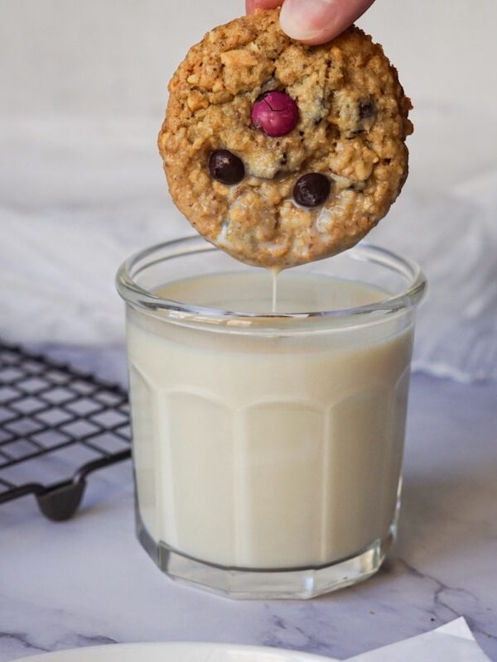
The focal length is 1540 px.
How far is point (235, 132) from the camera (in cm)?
41.7
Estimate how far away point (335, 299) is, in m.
0.475
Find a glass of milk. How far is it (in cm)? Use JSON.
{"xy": [269, 415], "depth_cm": 43.0}
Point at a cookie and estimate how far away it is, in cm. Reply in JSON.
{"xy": [285, 141], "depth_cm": 41.5}
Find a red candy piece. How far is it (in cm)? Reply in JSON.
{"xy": [275, 114], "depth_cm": 41.2}
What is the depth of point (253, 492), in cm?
44.0
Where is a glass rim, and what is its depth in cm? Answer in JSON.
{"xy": [233, 315], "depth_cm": 41.9}
